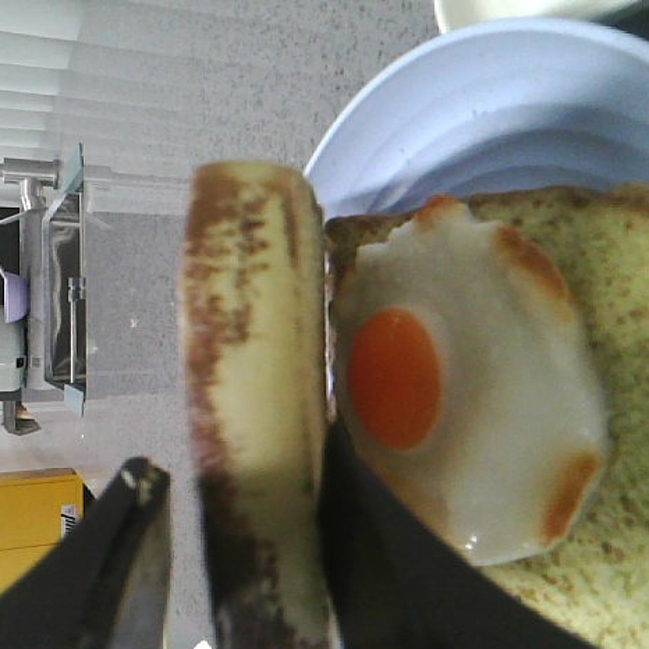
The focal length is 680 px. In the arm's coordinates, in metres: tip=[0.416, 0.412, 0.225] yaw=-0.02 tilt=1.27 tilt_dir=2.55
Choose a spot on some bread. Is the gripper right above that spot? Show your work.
Bread: pixel (254, 405)
Where the gripper would land: (564, 491)
Gap right in the image: about 0.017 m, ignoring height (the point only appears left of the landing spot because of the viewpoint)
Gap up in the image: about 0.016 m
Image right, in the arm's axes = (cos(yaw), sin(yaw)) = (cos(-0.02), sin(-0.02)) = (1.000, -0.020)
Image up, in the arm's axes = (-sin(yaw), cos(yaw)) = (0.020, 1.000)
Move = gap right * image right + gap up * image up = 0.017 * (1.000, -0.020) + 0.016 * (0.020, 1.000) = (0.017, 0.016) m
Goal = tip + move = (0.416, 0.412) + (0.017, 0.016) = (0.433, 0.428) m
Length of the move = sqrt(0.017^2 + 0.016^2) = 0.023 m
Lined up (within 0.02 m)? 0.023 >= 0.02, so no
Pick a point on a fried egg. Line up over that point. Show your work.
Fried egg: pixel (467, 405)
Where the gripper would land: (564, 491)
Gap right in the image: about -0.023 m
Gap up in the image: about 0.019 m
Image right, in the arm's axes = (cos(yaw), sin(yaw)) = (cos(-0.02), sin(-0.02)) = (1.000, -0.020)
Image up, in the arm's axes = (-sin(yaw), cos(yaw)) = (0.020, 1.000)
Move = gap right * image right + gap up * image up = -0.023 * (1.000, -0.020) + 0.019 * (0.020, 1.000) = (-0.023, 0.019) m
Goal = tip + move = (0.416, 0.412) + (-0.023, 0.019) = (0.393, 0.431) m
Length of the move = sqrt((-0.023)^2 + 0.019^2) = 0.030 m
Already lined up (within 0.02 m)? 0.030 >= 0.02, so no
